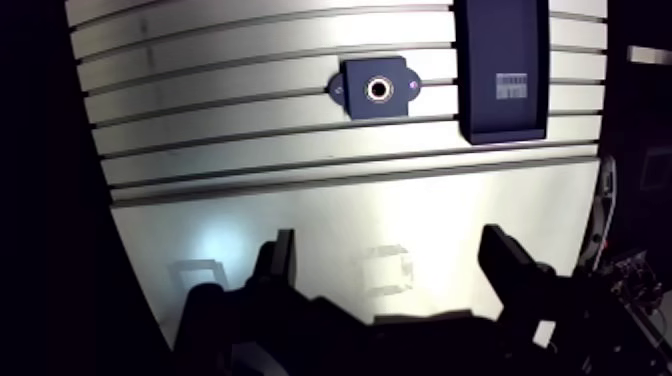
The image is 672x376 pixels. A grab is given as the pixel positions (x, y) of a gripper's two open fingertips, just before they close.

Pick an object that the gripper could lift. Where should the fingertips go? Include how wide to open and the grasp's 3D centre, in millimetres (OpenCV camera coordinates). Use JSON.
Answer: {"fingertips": [[361, 53], [374, 119]], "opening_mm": 89, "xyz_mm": [60, -133, 472]}

